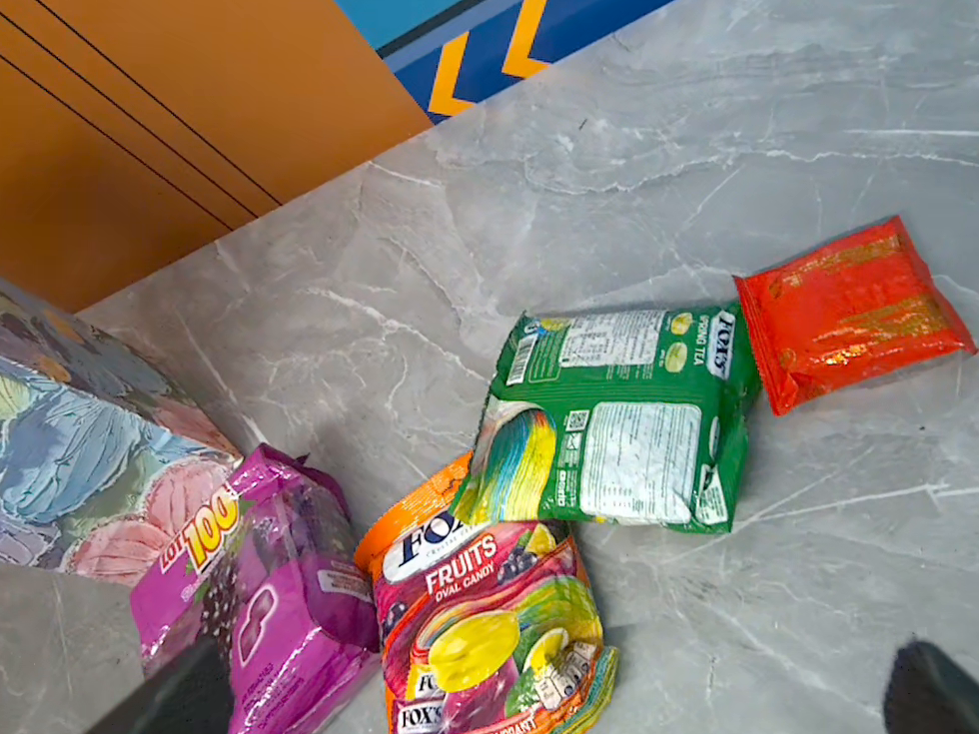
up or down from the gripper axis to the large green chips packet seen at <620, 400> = down
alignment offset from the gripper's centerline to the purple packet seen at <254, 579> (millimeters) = left: 180, then down: 226
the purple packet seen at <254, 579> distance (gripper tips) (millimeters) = 363
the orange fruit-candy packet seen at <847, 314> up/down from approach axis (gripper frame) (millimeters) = down: 72
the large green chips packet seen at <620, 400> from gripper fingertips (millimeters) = 274
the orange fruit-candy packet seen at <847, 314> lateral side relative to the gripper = right
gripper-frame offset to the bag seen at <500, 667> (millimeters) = left: 29, then down: 203, then forward: 152
